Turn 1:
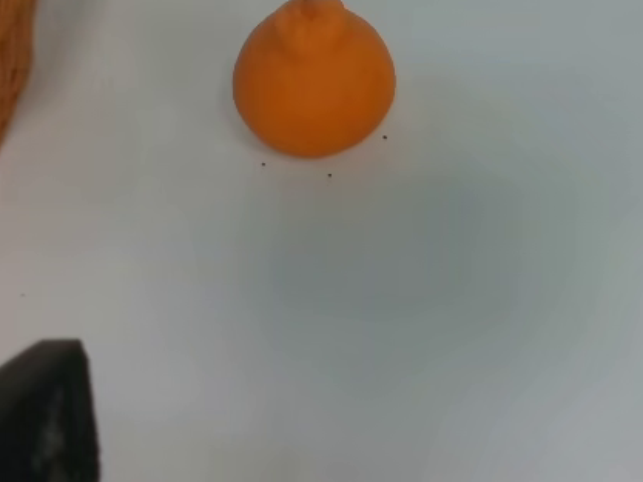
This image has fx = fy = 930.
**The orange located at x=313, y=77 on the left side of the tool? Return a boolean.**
true

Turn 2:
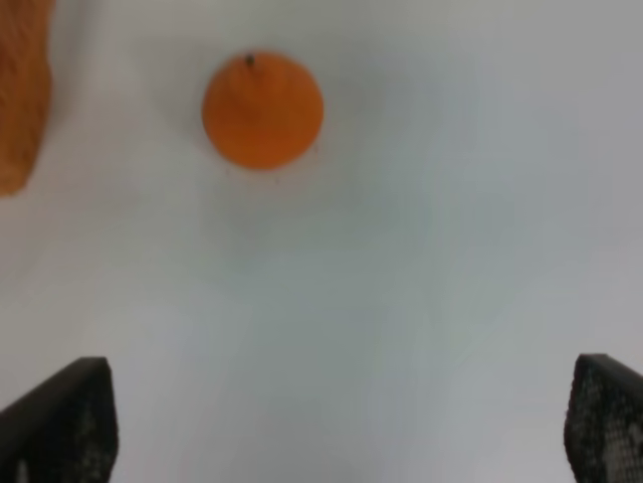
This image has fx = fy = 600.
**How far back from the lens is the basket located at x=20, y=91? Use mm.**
It's 394 millimeters away.

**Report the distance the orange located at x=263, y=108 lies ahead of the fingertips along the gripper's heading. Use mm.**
295 millimeters or so.

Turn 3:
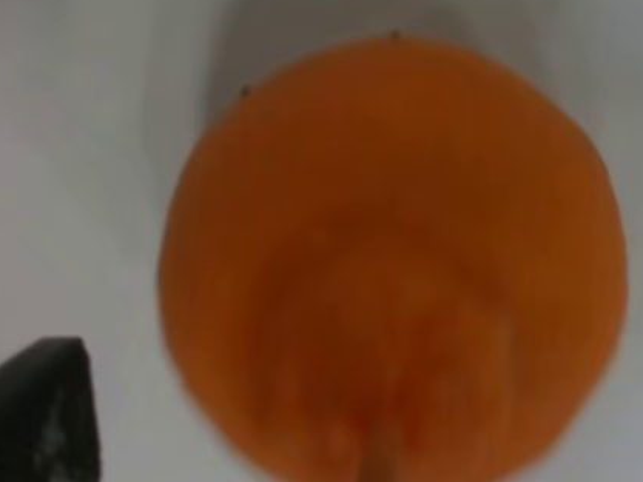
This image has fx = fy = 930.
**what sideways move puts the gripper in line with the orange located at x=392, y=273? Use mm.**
Roughly 7 millimeters to the left.

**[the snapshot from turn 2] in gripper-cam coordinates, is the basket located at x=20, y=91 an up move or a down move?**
Move the hand up.

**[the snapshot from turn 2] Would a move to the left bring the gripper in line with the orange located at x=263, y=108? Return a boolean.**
true

